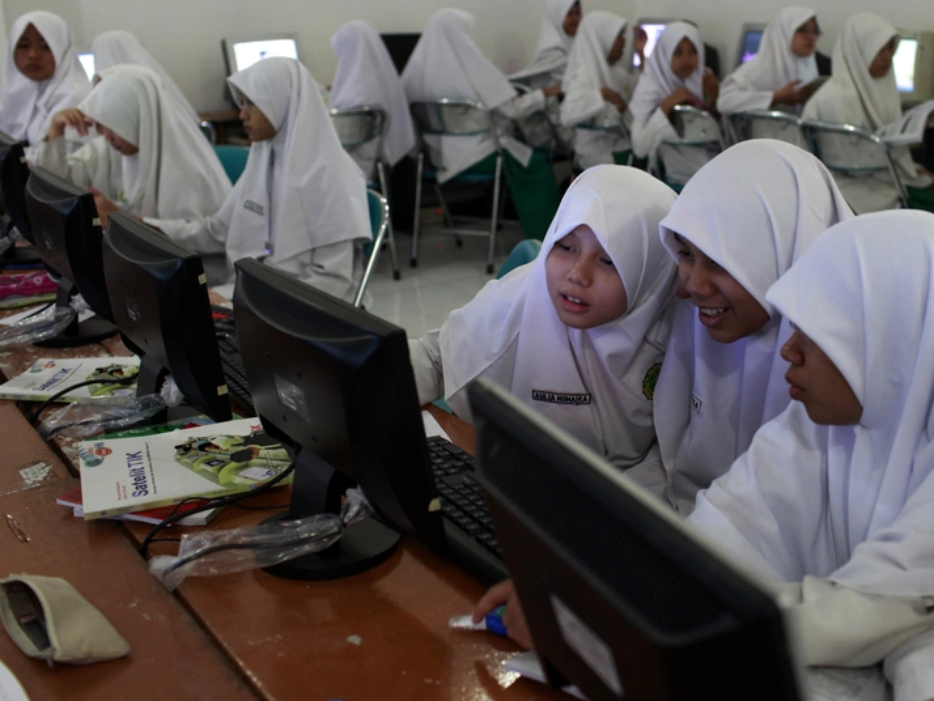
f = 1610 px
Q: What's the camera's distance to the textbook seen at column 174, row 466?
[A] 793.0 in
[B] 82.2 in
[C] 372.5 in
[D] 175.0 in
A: B
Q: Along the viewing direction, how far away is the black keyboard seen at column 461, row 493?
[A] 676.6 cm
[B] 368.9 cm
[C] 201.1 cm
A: C
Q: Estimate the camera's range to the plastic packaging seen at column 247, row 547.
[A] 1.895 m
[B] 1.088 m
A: A
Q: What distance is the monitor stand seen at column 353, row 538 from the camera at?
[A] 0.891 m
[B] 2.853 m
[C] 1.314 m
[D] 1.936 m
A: D
